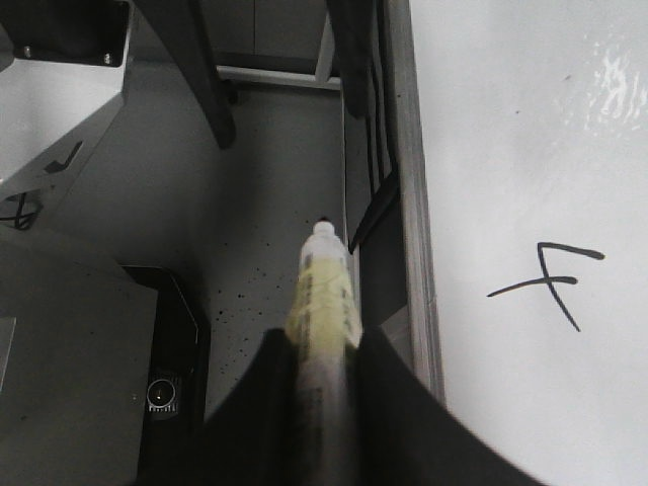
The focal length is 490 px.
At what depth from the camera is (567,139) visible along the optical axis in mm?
304

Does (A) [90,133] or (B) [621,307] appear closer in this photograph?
(B) [621,307]

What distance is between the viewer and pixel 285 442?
8.6 centimetres

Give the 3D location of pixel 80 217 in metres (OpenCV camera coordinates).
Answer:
(-0.605, -0.038, 1.222)

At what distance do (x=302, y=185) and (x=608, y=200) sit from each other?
42.77 inches

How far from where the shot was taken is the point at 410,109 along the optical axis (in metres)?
0.384

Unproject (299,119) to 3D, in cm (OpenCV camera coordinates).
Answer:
(-8.2, -32.1, 141.1)

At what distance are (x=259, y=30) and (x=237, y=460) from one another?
4.318 feet

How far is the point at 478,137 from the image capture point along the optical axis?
0.343 metres

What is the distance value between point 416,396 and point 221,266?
1.172m

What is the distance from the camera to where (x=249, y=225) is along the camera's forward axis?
1.274 m

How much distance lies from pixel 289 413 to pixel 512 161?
275mm

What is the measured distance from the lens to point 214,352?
112.9 centimetres

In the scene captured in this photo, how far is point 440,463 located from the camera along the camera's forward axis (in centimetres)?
6.5

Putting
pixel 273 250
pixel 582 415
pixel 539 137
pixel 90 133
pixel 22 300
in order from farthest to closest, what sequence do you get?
1. pixel 273 250
2. pixel 22 300
3. pixel 90 133
4. pixel 539 137
5. pixel 582 415

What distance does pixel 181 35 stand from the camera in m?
0.163

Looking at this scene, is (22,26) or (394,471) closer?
(394,471)

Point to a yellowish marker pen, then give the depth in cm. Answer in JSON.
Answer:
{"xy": [324, 294], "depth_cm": 11.4}
